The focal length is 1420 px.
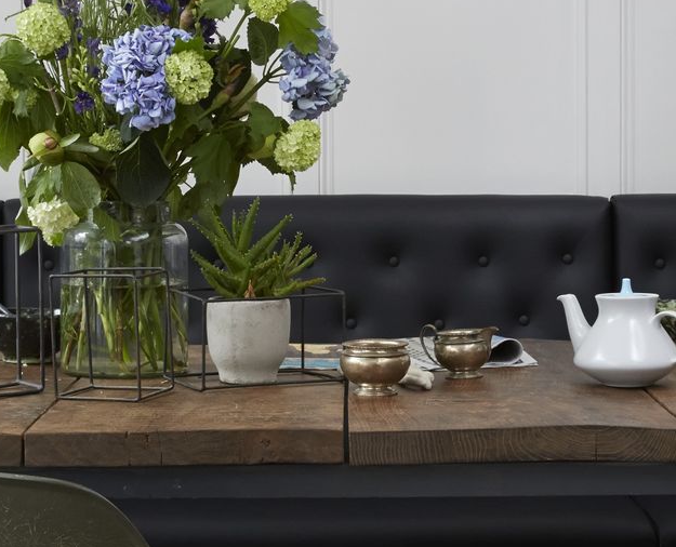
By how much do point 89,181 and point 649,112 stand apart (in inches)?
79.9

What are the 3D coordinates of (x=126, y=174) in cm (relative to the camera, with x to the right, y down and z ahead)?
(-26, -12, 176)

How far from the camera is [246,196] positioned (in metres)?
3.24

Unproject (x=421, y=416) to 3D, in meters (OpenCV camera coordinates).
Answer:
(0.09, 0.16, 1.54)

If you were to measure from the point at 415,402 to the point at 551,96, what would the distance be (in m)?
1.92

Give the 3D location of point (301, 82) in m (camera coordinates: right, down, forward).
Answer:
(-0.05, -0.23, 1.76)

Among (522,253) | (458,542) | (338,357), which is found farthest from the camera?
(522,253)

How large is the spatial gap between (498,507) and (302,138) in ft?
3.14

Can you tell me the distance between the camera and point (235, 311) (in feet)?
5.64

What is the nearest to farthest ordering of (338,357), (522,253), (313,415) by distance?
(313,415), (338,357), (522,253)

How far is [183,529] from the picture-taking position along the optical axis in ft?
7.87

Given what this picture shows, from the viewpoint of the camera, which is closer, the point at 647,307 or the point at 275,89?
the point at 647,307

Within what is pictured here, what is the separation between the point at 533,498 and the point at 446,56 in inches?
51.8

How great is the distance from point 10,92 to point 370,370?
0.56 metres

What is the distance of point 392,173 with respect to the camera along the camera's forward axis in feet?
11.2

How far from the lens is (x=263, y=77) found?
183 cm

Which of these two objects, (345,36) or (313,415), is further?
(345,36)

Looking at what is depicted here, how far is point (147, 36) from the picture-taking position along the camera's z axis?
164 centimetres

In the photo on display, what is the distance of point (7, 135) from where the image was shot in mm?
1773

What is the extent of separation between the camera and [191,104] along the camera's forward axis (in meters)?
1.72

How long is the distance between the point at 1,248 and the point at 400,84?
1018 millimetres

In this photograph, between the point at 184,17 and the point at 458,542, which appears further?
the point at 458,542

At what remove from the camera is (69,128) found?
1777mm
